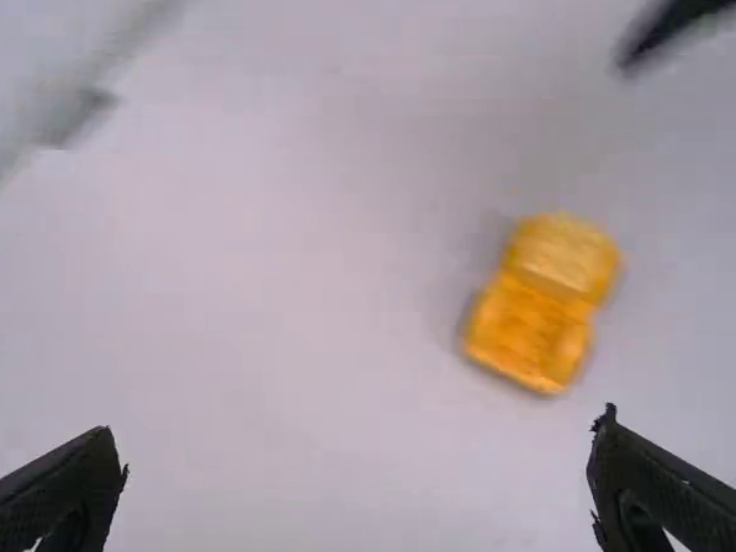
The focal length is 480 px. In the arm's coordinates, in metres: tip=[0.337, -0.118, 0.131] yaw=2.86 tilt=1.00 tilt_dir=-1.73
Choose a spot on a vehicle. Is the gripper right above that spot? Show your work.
Vehicle: pixel (544, 303)
Where the gripper would land: (416, 515)
Gap right in the image ~ 0.075 m
Gap up in the image ~ 0.098 m
Image right, in the arm's axes = (cos(yaw), sin(yaw)) = (cos(2.86), sin(2.86)) = (-0.961, 0.278)
Image up, in the arm's axes = (-sin(yaw), cos(yaw)) = (-0.278, -0.961)
Move = gap right * image right + gap up * image up = 0.075 * (-0.961, 0.278) + 0.098 * (-0.278, -0.961) = (-0.099, -0.073) m
Target = tip + move = (0.337, -0.118) + (-0.099, -0.073) = (0.238, -0.191) m
Distance to move = sqrt((-0.099)**2 + (-0.073)**2) = 0.123 m
Lined up (within 0.02 m)? 0.123 >= 0.02, so no
